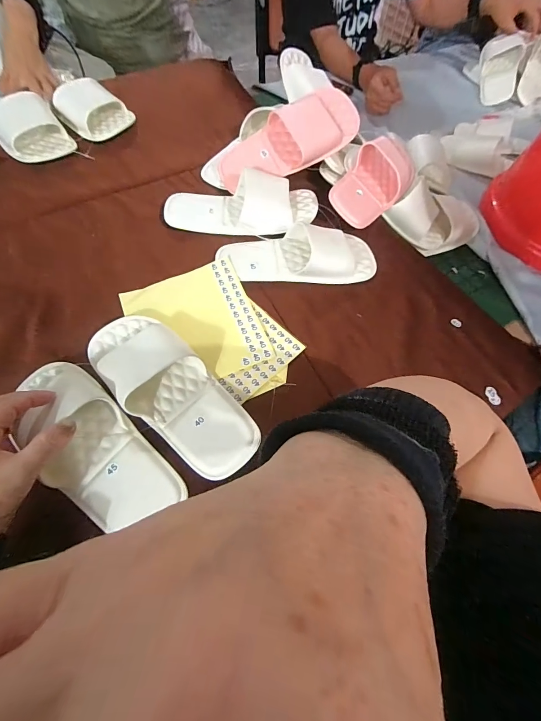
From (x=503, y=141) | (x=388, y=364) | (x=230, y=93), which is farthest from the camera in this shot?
(x=503, y=141)

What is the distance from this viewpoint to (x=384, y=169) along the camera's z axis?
579 mm

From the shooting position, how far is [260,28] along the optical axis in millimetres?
1305

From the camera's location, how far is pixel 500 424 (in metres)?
0.235

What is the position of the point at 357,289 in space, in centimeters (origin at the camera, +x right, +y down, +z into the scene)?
(12.3, -10.0, 46.0)

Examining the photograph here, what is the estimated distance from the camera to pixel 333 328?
1.406 ft

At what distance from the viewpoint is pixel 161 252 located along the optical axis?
0.482 meters

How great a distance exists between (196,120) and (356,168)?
341 mm

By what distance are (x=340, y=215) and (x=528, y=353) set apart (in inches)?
12.65

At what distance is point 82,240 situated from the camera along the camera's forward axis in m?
0.493

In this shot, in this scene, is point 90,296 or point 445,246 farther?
point 445,246

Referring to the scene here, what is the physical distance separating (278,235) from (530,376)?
39.0 centimetres

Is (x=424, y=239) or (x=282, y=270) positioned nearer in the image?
(x=282, y=270)

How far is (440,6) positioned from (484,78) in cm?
31.0

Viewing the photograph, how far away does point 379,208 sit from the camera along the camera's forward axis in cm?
54.7

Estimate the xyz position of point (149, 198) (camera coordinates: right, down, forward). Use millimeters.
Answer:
(-194, -260, 521)

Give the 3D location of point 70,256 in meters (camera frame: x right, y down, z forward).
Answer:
(-0.295, -0.154, 0.480)

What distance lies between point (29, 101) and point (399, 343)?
2.414 feet

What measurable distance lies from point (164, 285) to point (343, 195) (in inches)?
12.05

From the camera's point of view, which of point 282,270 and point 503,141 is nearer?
point 282,270

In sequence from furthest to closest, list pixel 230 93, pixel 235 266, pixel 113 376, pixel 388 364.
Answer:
1. pixel 230 93
2. pixel 235 266
3. pixel 388 364
4. pixel 113 376

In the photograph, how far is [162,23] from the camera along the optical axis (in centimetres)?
176.3

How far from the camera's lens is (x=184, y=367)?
1.269 ft
